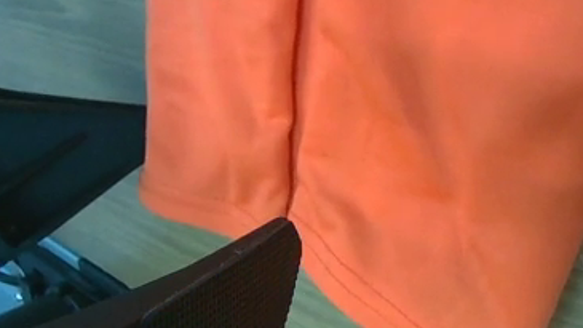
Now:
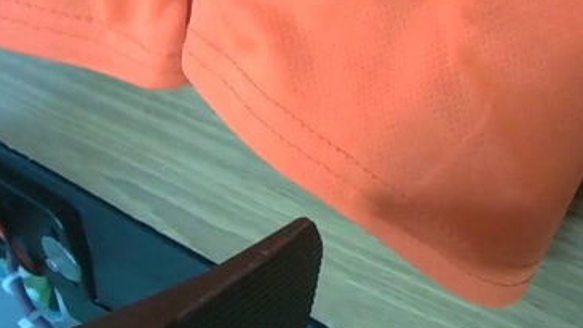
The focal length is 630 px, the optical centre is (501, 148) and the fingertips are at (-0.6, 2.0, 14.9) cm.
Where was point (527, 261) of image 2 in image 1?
out of view
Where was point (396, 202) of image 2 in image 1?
out of view
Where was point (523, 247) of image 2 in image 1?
out of view
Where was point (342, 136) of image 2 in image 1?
[389, 291]
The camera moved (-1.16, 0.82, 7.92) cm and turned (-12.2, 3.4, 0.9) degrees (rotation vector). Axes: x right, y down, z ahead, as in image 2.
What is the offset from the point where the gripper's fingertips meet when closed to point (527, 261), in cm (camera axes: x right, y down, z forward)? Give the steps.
Same point in image 1: out of view, so can't triangulate
Depth by eye: about 15.2 cm
Right of the camera = (x - centre x) * depth / focal length = (527 - 501) * 15.2 / 630 = 0.6 cm
Down from the camera = (y - centre y) * depth / focal length = (261 - 148) * 15.2 / 630 = 2.7 cm
Offset = (right, down, depth) - fingertips = (0.6, 2.7, 15.2) - (-0.6, 2.0, 14.9) = (1.2, 0.7, 0.3) cm
Would closing now pinch that exact spot? yes
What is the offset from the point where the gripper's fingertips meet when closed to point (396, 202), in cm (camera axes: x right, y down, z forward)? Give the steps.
Same point in image 1: out of view, so can't triangulate
Depth by eye: about 15.6 cm
Right of the camera = (x - centre x) * depth / focal length = (396 - 501) * 15.6 / 630 = -2.6 cm
Down from the camera = (y - centre y) * depth / focal length = (202 - 148) * 15.6 / 630 = 1.3 cm
Offset = (right, down, depth) - fingertips = (-2.6, 1.3, 15.6) - (-0.6, 2.0, 14.9) = (-2.0, -0.7, 0.7) cm
Would closing now pinch that exact spot? maybe
